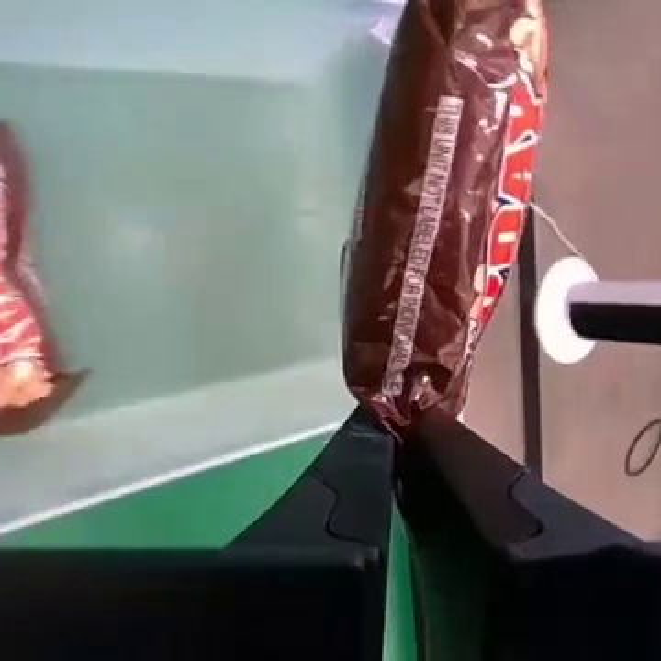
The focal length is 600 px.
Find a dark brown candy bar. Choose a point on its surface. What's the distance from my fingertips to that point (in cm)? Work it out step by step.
Where the fingertips would meet: pixel (408, 430), depth ≈ 10.9 cm
Dark brown candy bar: pixel (448, 184), depth ≈ 8.3 cm
Ahead = object depth - fingertip depth = 8.3 - 10.9 = -2.6 cm
Right of the fingertips ≈ 0.3 cm
Down from the fingertips ≈ -3.8 cm
Straight-line distance = √(ahead² + right² + down²) = √((-2.6)² + 0.3² + (-3.8)²) = 4.6 cm
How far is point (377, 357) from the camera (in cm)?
8.9
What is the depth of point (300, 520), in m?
0.063
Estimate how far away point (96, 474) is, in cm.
20.0
